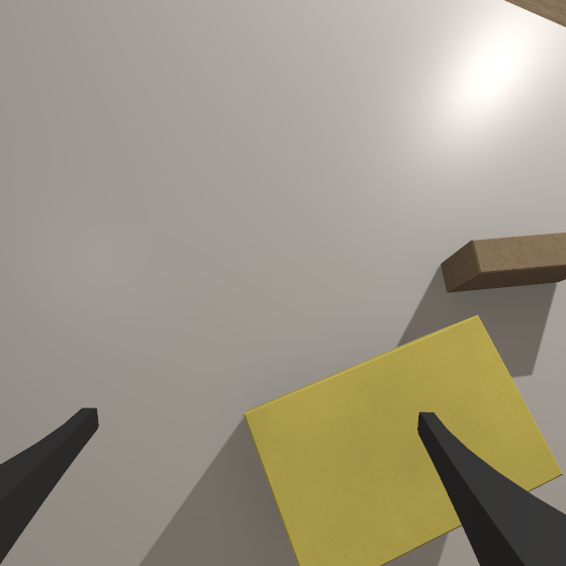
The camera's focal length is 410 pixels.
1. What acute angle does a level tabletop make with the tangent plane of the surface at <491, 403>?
about 0 deg
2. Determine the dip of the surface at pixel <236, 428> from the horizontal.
about 0 deg
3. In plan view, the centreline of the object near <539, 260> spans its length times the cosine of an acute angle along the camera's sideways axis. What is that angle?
about 6 deg
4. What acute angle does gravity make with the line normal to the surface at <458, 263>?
about 90 deg
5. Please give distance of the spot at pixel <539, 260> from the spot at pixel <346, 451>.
about 15.4 cm
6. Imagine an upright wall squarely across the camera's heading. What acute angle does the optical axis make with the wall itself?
about 16 deg
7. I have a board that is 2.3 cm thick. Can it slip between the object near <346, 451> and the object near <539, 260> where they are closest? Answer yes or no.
yes
